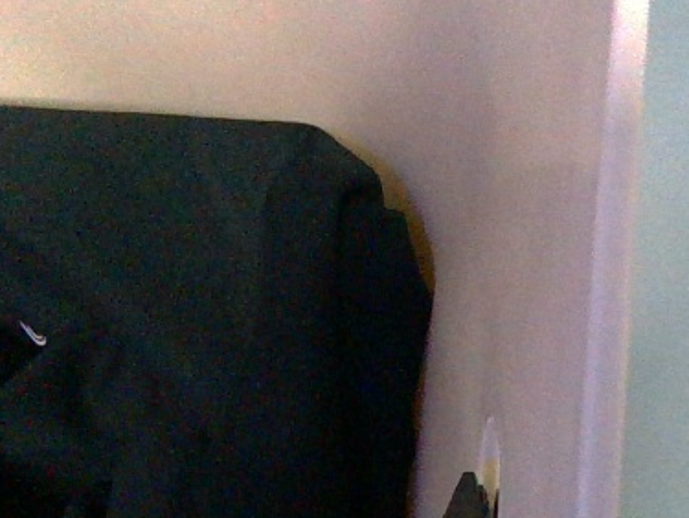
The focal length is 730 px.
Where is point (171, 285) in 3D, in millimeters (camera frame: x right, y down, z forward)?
(-47, 8, 205)

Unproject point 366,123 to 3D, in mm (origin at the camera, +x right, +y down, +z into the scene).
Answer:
(6, -36, 199)

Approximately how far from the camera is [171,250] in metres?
0.207

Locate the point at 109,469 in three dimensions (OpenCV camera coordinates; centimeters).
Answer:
(-6.7, 6.1, 21.2)

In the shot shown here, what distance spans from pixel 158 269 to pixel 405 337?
71 mm

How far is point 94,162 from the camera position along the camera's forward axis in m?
0.218

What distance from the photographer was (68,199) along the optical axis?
21.5cm

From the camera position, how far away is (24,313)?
22.9cm

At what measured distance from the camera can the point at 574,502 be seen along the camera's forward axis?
2.36 inches

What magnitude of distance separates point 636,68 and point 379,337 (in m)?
0.131

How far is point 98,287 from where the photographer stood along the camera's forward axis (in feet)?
0.690

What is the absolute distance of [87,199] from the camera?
0.706ft

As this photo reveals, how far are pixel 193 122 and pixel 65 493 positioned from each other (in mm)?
115

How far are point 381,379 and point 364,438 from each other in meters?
0.015

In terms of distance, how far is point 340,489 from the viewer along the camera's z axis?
0.175 meters

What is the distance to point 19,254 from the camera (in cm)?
21.9

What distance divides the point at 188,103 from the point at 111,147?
0.026 metres

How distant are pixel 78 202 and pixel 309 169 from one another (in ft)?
0.224
